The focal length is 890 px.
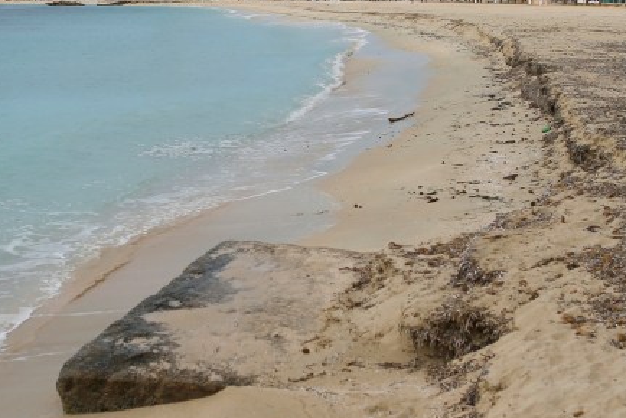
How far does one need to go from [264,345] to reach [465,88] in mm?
16692

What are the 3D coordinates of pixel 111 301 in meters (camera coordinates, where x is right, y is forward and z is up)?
(-1.72, 7.58, -0.78)

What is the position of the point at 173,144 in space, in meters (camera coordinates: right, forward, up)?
(-2.54, 16.05, 1.17)

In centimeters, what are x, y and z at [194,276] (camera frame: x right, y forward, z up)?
(-93, 694, -51)

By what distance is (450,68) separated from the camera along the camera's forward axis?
1099 inches

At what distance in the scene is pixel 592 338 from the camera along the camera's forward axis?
4.80 metres

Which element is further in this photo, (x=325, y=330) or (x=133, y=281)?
(x=133, y=281)

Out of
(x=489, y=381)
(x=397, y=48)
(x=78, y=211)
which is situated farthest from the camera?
(x=397, y=48)

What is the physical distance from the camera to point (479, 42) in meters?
39.2

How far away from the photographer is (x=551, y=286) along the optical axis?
5.68 meters

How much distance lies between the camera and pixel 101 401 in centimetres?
536

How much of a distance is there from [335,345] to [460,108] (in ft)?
41.6

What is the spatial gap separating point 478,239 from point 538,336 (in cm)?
215

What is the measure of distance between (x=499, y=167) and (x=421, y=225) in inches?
114

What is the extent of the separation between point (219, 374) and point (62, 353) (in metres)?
1.76

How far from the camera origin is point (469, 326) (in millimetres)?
5470

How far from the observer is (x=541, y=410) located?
413cm

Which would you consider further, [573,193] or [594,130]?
[594,130]

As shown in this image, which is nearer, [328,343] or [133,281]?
[328,343]

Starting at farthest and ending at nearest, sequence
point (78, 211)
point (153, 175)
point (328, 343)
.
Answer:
1. point (153, 175)
2. point (78, 211)
3. point (328, 343)

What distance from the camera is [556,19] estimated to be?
160 ft

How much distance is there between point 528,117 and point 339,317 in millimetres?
10152

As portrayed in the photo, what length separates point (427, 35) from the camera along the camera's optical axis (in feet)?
161
